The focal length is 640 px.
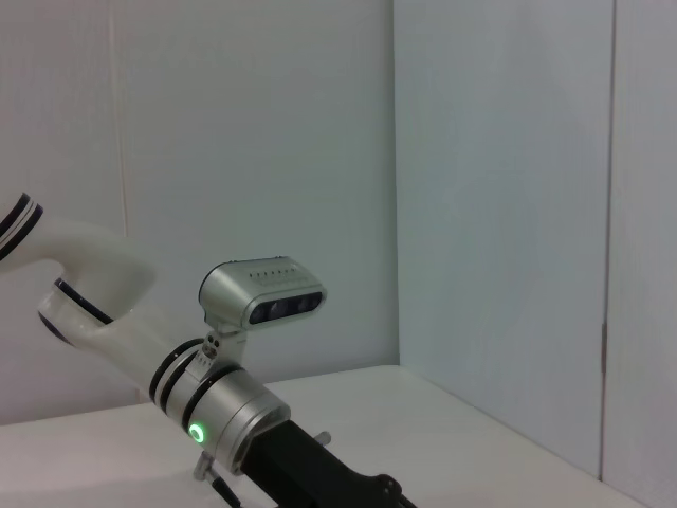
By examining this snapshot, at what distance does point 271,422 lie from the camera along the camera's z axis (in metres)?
0.430

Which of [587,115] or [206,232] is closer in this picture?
[587,115]

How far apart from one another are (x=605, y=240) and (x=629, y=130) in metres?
0.097

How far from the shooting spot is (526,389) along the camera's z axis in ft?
2.218

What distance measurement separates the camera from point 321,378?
0.875 meters

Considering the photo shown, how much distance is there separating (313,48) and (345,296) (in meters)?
0.338

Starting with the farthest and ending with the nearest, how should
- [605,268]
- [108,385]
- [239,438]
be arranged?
1. [108,385]
2. [605,268]
3. [239,438]

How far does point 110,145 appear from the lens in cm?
75.2

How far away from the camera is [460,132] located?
75.1 cm

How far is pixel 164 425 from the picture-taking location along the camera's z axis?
0.739 meters

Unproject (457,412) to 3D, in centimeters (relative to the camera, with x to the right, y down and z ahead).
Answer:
(13.2, 18.5, 76.0)

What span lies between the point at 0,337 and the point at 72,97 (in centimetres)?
28.2

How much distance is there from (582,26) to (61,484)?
63.7cm

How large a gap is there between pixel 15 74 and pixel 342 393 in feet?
1.728

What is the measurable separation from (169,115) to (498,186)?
0.398 metres

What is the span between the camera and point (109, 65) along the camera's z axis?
2.434 ft

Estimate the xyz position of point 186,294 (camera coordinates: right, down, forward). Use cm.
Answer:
(-20.2, 4.9, 81.4)

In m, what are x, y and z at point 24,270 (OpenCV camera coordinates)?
(-0.363, 0.016, 0.731)

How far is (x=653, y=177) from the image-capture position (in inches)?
20.68

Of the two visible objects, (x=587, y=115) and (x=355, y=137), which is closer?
(x=587, y=115)

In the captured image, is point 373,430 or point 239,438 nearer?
point 239,438

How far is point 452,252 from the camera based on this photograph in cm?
78.5

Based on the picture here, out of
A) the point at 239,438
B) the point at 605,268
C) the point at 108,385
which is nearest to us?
the point at 239,438
